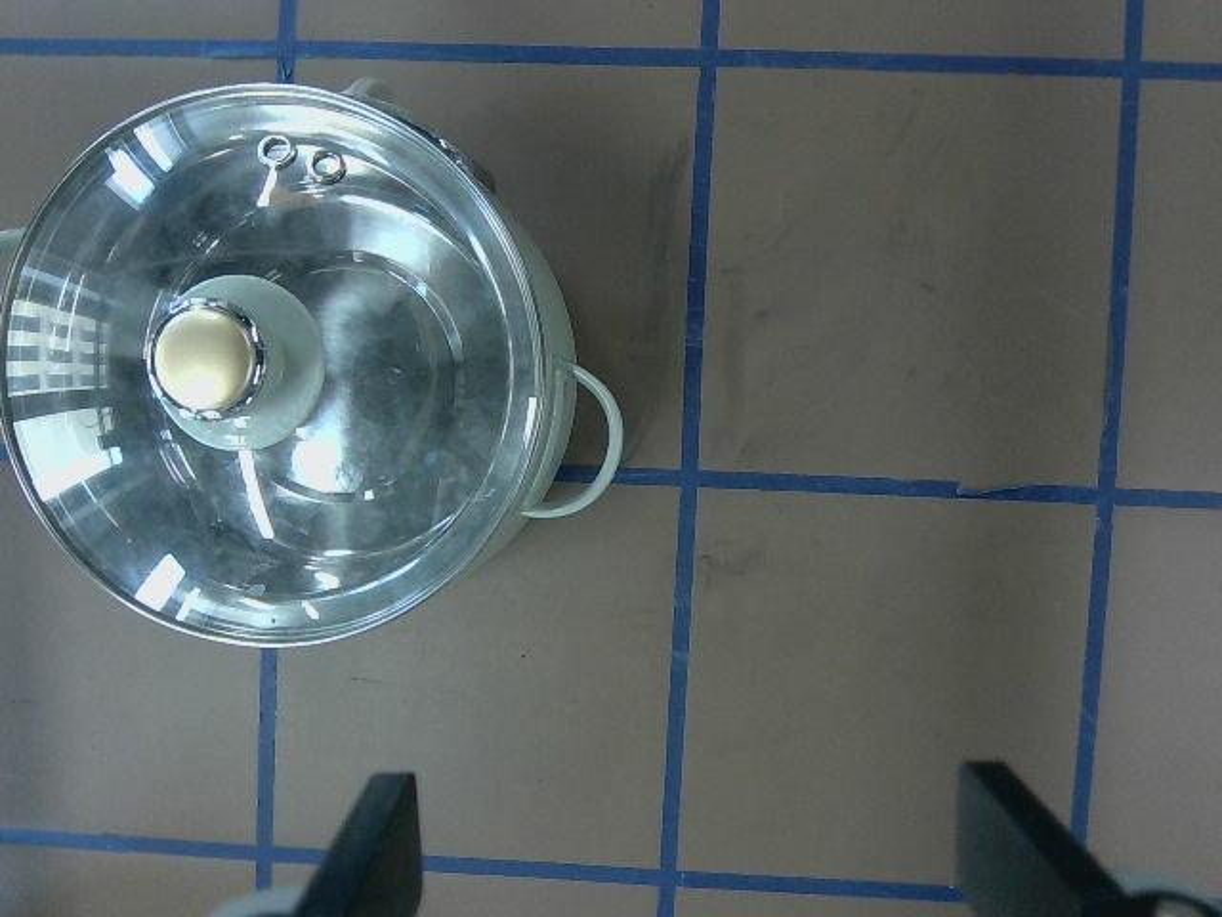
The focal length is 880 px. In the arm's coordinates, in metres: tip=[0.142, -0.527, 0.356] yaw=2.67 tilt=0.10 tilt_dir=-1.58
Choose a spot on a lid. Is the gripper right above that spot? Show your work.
Lid: at (273, 348)
Going straight down, the gripper lands at: (667, 557)
Offset right in the picture ≈ -0.149 m
Offset up in the picture ≈ 0.103 m
Picture right, in the arm's axes = (cos(yaw), sin(yaw)) = (cos(2.67), sin(2.67)) = (-0.891, 0.454)
Picture up, in the arm's axes = (-sin(yaw), cos(yaw)) = (-0.454, -0.891)
Move = offset right × picture right + offset up × picture up = -0.149 × (-0.891, 0.454) + 0.103 × (-0.454, -0.891) = (0.086, -0.159) m
New position = tip + move = (0.142, -0.527) + (0.086, -0.159) = (0.228, -0.686) m
Distance to move = √(0.086² + (-0.159)²) = 0.181 m
Lined up (within 0.02 m)? 0.181 ≥ 0.02, so no
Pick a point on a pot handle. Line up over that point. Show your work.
Pot handle: at (592, 383)
Going straight down, the gripper lands at: (667, 557)
Offset right in the picture ≈ -0.033 m
Offset up in the picture ≈ 0.093 m
Picture right, in the arm's axes = (cos(yaw), sin(yaw)) = (cos(2.67), sin(2.67)) = (-0.891, 0.454)
Picture up, in the arm's axes = (-sin(yaw), cos(yaw)) = (-0.454, -0.891)
Move = offset right × picture right + offset up × picture up = -0.033 × (-0.891, 0.454) + 0.093 × (-0.454, -0.891) = (-0.013, -0.098) m
New position = tip + move = (0.142, -0.527) + (-0.013, -0.098) = (0.129, -0.625) m
Distance to move = √((-0.013)² + (-0.098)²) = 0.099 m
Lined up before moving (within 0.02 m)? 0.099 ≥ 0.02, so no
